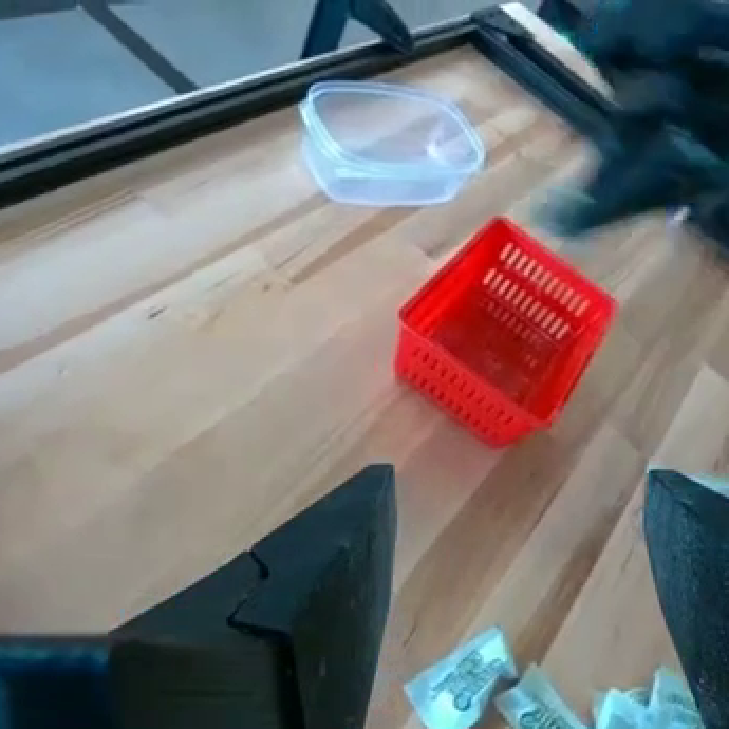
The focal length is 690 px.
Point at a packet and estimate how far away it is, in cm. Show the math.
Position in the image: (451, 689)
Edge pixels: (420, 720), (511, 658)
Span in pixels = sqrt((511 - 420)^2 + (720 - 658)^2) = 110 px
Actual span: about 5.7 cm
Distance from the camera = focal length * actual span / span in pixels = 690 * 5.7 / 110 = 35.8 cm
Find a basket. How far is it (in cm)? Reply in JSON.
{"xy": [508, 318], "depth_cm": 52.2}
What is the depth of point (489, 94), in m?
0.698
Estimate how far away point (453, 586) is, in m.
0.376
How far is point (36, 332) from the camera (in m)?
0.357
